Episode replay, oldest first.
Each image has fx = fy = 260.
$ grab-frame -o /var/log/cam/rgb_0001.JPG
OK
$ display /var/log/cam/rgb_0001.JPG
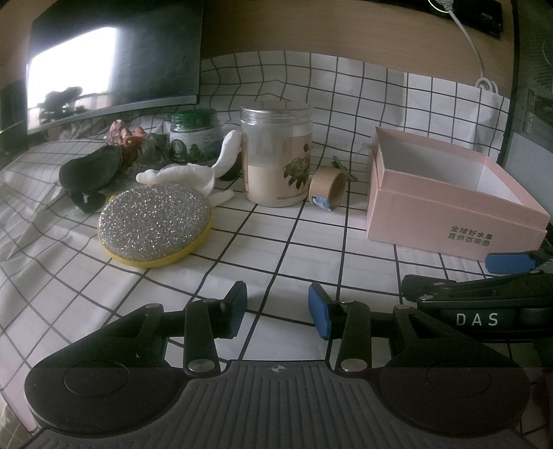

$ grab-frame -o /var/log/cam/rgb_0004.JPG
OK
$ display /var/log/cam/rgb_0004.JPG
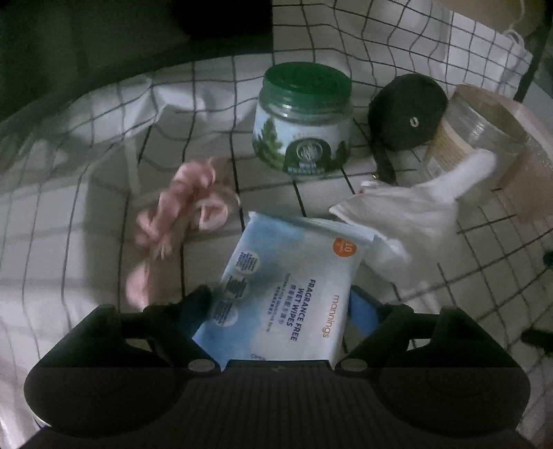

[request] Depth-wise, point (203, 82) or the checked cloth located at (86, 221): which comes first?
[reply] The checked cloth located at (86, 221).
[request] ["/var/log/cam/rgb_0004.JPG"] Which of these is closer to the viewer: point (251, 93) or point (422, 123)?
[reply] Point (422, 123).
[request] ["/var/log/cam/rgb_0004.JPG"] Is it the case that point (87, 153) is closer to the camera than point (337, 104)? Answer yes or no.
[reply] No.
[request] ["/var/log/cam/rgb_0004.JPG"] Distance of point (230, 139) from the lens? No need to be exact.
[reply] 24 centimetres.
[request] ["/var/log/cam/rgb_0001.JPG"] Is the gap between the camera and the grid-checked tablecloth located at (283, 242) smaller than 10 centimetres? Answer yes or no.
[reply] No.
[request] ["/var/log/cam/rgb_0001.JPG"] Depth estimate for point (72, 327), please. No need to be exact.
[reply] 13 centimetres.
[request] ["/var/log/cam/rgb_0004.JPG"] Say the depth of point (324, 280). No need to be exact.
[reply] 15 centimetres.
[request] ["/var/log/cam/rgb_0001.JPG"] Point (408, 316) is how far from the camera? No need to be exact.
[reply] 9 centimetres.
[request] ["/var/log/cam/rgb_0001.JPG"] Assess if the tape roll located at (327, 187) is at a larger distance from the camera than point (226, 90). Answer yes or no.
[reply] No.
